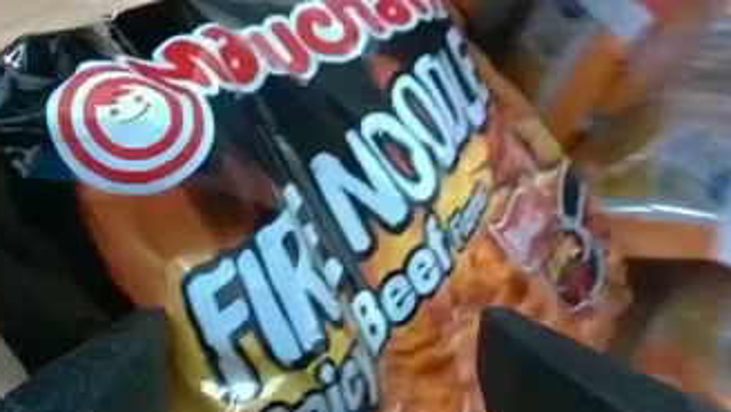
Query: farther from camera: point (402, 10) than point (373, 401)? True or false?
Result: true
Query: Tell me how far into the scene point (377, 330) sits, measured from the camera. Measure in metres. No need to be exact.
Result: 0.11 meters
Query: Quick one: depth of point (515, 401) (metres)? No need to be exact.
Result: 0.10 meters
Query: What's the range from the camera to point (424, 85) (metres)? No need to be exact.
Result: 0.14 meters
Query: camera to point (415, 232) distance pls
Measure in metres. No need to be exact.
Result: 0.12 meters
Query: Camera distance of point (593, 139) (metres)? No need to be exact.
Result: 0.20 meters
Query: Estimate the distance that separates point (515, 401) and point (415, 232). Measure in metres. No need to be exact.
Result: 0.04 meters
